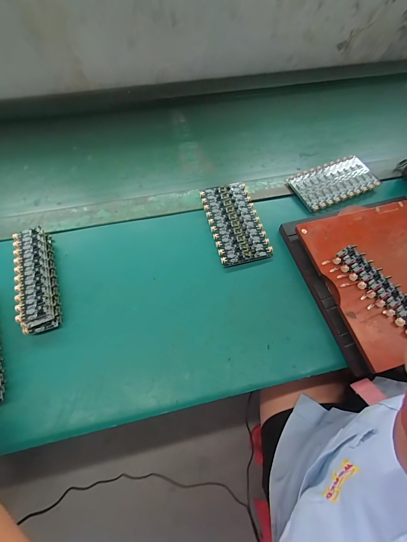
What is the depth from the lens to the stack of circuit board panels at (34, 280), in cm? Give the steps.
Edges: (35, 227), (38, 333)
Actual span parallel to the image plane ≈ 16.0 cm
Span in the image = √((38 − 35)² + (333 − 227)²) = 106 px
Focal length ≈ 260 px
Depth = focal length × actual span ÷ span in the image = 260 × 16.0 ÷ 106 = 39.2 cm
